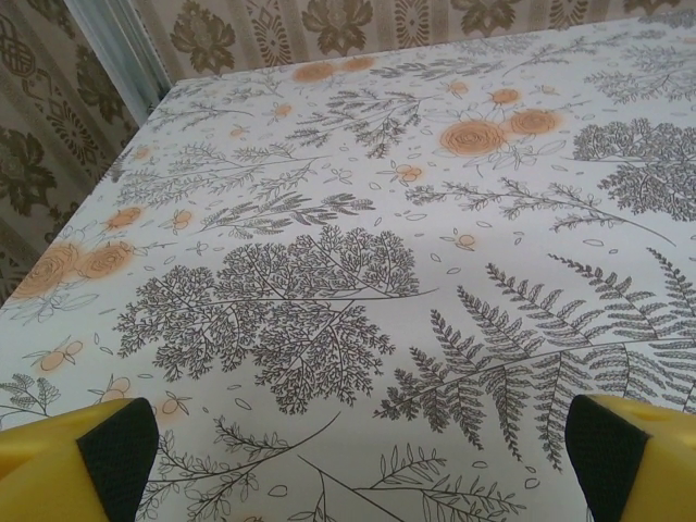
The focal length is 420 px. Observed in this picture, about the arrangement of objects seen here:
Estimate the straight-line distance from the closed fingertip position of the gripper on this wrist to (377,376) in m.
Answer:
0.082

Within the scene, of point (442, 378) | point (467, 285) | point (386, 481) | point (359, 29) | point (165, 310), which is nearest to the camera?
point (386, 481)

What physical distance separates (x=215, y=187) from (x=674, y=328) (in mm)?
263

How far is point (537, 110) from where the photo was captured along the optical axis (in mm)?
283

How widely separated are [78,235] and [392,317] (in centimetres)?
22.0

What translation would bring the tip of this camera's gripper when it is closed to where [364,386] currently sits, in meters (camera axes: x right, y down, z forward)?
(0.004, 0.016, 0.079)

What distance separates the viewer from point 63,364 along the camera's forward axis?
0.207 m

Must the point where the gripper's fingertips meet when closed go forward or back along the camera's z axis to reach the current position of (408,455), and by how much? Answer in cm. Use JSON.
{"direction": "forward", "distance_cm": 5.8}

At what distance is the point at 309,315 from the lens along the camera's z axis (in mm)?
201

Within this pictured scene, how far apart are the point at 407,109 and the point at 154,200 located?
191 mm

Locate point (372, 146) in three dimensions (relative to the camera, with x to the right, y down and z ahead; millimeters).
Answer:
(14, -78, 287)

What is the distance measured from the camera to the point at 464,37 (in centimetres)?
40.5

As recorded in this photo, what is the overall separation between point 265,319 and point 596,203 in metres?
0.178

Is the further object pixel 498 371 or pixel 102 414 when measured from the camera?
pixel 498 371

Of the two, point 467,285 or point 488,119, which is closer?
point 467,285

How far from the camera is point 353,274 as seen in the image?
0.700 ft

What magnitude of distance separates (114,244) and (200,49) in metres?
0.263

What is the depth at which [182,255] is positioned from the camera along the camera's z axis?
0.810 feet

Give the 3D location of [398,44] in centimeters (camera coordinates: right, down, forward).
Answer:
(4.6, -21.3, 41.3)

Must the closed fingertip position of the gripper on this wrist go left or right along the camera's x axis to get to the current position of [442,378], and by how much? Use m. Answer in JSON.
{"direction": "right", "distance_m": 0.034}

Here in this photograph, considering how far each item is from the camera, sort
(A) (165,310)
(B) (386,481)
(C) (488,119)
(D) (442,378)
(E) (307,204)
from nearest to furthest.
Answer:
1. (B) (386,481)
2. (D) (442,378)
3. (A) (165,310)
4. (E) (307,204)
5. (C) (488,119)

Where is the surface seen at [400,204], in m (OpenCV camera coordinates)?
(0.028, -0.032, 0.243)

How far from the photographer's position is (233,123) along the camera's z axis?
0.345 metres

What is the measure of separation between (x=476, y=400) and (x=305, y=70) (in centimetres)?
33.8

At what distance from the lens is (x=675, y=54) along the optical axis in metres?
0.300

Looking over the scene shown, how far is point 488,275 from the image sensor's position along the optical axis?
19.9cm

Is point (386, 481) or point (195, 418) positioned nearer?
point (386, 481)
